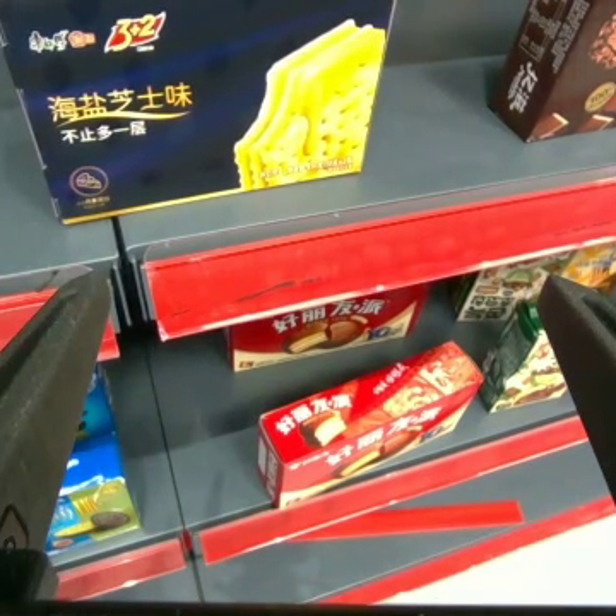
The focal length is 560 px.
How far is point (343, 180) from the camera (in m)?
0.320
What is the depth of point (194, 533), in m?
0.598
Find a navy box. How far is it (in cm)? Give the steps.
Pixel: (197, 103)
Endpoints: (23, 112), (372, 112)
Span in the image = 372 - 23 = 349 px
Physical span ≈ 16.5 cm
Depth = focal length × physical span / span in the image = 560 × 16.5 / 349 = 26.5 cm
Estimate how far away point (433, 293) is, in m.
0.818
